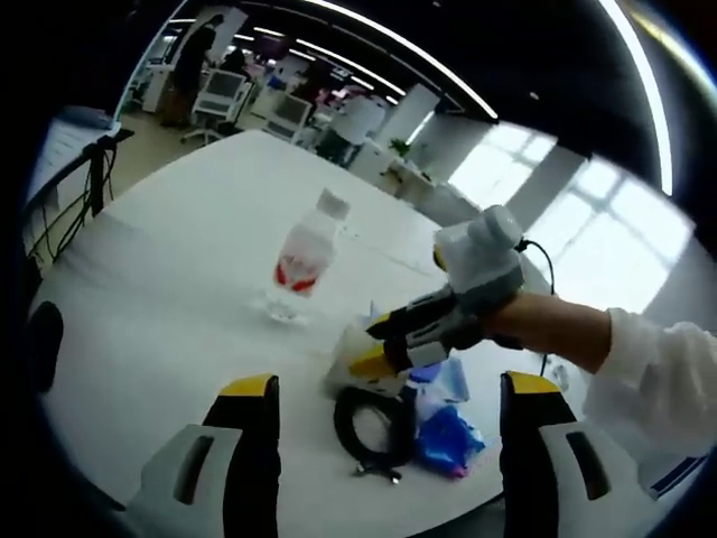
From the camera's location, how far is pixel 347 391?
257mm

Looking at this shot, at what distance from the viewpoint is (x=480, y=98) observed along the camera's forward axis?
3.062 metres

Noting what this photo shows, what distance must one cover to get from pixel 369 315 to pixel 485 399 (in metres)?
0.295

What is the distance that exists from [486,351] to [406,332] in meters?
0.392

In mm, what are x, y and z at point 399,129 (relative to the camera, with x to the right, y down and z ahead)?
(411, -3436, 4822)

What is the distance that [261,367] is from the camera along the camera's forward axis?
222 millimetres

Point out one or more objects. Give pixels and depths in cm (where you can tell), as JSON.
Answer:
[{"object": "black coiled cable", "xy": [374, 427]}, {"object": "white paper cup", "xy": [344, 371], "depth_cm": 22.9}, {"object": "blue wrapper", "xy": [450, 435], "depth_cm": 25.7}, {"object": "white packet", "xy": [449, 379], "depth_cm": 37.2}, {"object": "upright clear water bottle", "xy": [303, 259]}, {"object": "white counter", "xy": [168, 280]}]

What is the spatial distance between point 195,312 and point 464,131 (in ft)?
18.406

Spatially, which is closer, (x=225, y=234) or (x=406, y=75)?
(x=225, y=234)

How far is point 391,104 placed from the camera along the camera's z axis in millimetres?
4669

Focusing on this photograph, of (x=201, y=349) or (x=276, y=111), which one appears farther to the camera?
(x=276, y=111)

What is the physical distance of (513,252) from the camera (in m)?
0.175

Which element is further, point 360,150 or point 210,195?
point 360,150

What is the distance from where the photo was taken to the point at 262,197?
0.454m

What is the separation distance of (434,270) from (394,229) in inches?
7.59

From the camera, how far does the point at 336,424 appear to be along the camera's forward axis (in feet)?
0.721

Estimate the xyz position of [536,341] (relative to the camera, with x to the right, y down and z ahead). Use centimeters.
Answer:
(13.3, 5.6, 16.8)

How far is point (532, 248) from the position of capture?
2.474 m
